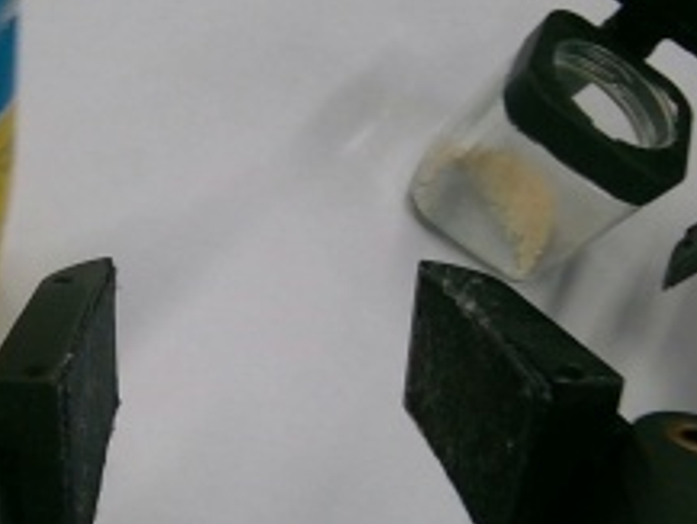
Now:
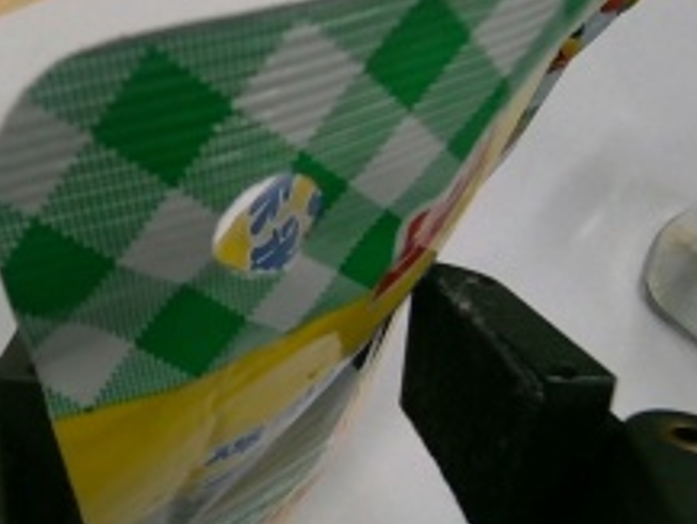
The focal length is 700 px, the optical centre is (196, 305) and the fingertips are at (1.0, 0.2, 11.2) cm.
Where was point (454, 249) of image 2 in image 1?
[212, 166]
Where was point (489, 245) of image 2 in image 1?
[245, 161]
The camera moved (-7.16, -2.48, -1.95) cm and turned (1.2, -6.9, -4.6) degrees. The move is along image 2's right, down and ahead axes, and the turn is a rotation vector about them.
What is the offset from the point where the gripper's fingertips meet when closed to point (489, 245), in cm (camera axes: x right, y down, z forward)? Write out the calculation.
In image 1: (245, 161)
Lens distortion: small
Corrected for the turn = (245, 161) rotated by (-1.2, 6.9, 4.6) degrees = (341, 182)
Parallax in x = 341 - 489 = -148 px
Pixels from centre = 341 - 196 = 145 px
Depth = (focal length * move right - pixels from centre * move ahead) / parallax = (700 * (-7.16) - 145 * (-1.95)) / (-148) = (-5012 - (-282.75)) / (-148) = -4729.25 / (-148) = 32.0 cm
Right of the camera = (x - centre x) * depth / focal length = (489 - 196) * 32.0 / 700 = 13.4 cm
Down from the camera = (y - centre y) * depth / focal length = (245 - 305) * 32.0 / 700 = -2.7 cm
Offset = (right, down, depth) - fingertips = (13.4, -2.7, 32.0) - (1.0, 0.2, 11.2) = (12.4, -2.9, 20.8) cm
Between the fingers? no
